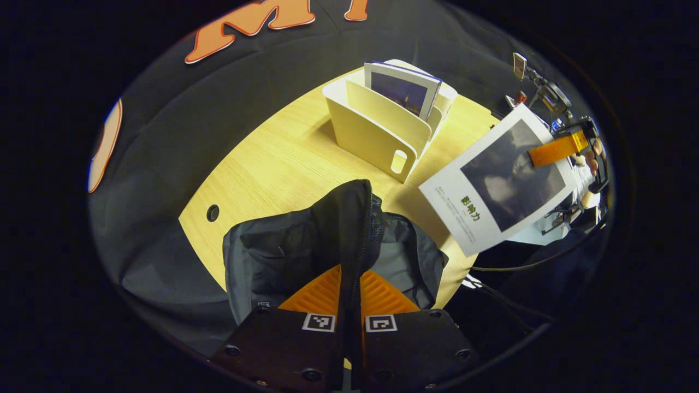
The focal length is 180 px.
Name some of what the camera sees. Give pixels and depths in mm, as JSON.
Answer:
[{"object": "schoolbag", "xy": [305, 245], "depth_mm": 312}, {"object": "bookshelf", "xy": [371, 131], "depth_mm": 298}]

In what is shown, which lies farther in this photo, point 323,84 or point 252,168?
point 323,84

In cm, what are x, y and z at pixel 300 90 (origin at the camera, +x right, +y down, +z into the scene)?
(-18.1, -46.1, 51.0)

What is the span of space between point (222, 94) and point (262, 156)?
0.827 feet

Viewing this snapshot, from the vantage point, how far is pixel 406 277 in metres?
0.282

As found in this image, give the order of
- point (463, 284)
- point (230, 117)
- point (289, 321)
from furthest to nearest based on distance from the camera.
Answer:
point (230, 117)
point (463, 284)
point (289, 321)

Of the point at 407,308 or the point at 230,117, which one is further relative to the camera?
the point at 230,117

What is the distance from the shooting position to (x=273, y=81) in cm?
38.0

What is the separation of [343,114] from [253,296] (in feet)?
1.442

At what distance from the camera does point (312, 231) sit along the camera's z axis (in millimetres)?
322

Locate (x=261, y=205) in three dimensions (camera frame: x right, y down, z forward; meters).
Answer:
(-0.217, 0.016, 0.395)

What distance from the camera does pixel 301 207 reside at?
38.5cm

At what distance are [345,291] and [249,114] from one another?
57.9 centimetres

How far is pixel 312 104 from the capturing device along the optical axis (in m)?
0.521

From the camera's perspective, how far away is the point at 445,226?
34.7 centimetres

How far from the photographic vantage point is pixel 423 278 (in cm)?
26.3

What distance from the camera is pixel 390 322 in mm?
61

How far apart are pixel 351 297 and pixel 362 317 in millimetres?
22
